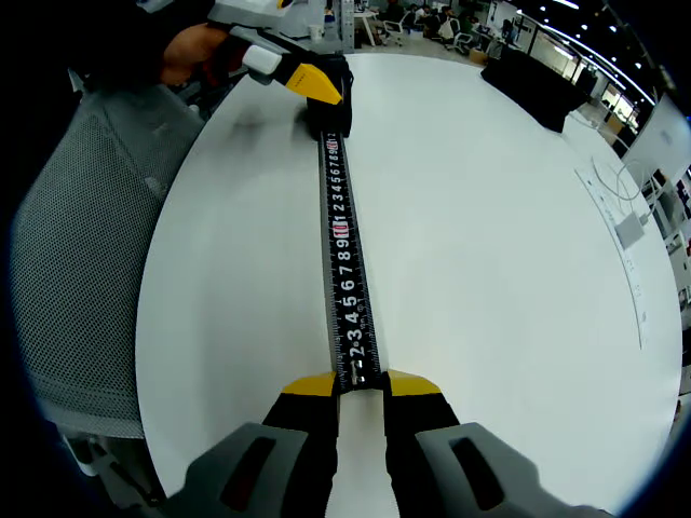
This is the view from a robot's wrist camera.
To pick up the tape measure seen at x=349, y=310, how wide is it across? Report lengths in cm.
Roughly 2.5 cm.
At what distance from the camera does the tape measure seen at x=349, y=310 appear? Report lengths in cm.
Roughly 12.6 cm.
